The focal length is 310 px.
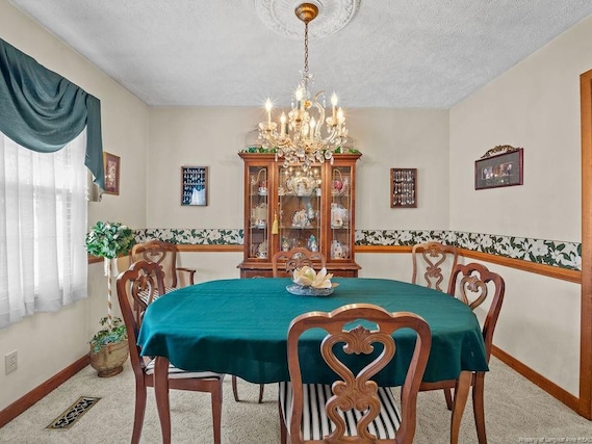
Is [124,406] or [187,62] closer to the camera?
[124,406]

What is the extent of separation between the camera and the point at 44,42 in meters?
2.24

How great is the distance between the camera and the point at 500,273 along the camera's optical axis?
9.56ft

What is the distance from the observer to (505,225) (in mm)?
2861

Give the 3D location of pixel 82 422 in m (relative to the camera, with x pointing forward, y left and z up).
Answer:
(1.97, 1.35, -1.28)

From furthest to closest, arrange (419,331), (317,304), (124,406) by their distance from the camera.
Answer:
(124,406)
(317,304)
(419,331)

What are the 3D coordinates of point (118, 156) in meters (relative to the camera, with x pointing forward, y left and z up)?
(3.18, 1.82, 0.67)

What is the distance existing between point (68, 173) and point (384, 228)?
3.21 m

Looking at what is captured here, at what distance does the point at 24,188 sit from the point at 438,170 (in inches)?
155

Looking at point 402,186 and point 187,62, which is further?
point 402,186

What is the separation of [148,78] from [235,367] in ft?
9.40

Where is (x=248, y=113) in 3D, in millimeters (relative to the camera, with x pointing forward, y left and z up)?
(3736, 575, 1303)

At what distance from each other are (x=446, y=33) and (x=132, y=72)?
8.80 ft

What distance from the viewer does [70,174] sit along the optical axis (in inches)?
99.1

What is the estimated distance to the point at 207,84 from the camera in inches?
123

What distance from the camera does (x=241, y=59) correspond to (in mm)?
2622

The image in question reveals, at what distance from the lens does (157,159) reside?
12.4ft

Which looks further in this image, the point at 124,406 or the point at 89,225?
the point at 89,225

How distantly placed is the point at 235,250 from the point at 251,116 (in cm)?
162

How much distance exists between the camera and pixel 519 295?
2.68 m

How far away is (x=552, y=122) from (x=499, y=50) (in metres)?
0.70

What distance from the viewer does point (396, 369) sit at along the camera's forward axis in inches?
51.4

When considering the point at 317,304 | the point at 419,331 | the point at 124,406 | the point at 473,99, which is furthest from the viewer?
the point at 473,99
